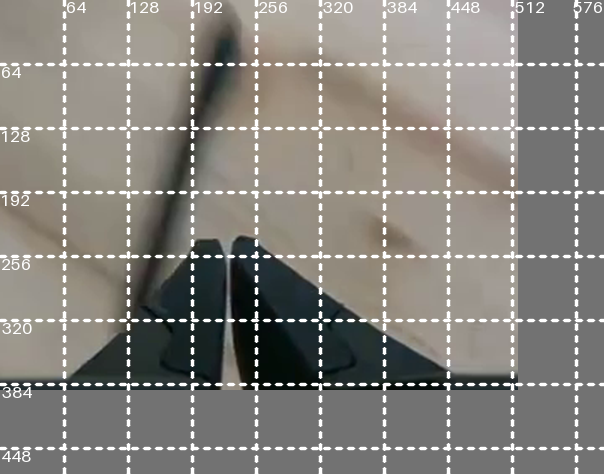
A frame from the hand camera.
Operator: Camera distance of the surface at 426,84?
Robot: 22 cm.
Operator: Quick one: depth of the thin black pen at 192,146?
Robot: 22 cm.
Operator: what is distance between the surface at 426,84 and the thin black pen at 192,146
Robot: 9 cm.
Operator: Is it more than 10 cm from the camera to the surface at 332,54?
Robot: Yes.
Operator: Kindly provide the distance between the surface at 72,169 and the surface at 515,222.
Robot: 17 cm.
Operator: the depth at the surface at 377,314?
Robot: 21 cm.
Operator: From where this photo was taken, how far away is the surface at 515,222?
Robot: 21 cm.
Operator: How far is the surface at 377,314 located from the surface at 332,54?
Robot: 10 cm.
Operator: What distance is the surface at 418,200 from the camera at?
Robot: 22 cm.
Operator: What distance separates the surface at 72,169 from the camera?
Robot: 22 cm.
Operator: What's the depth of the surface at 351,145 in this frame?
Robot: 22 cm.
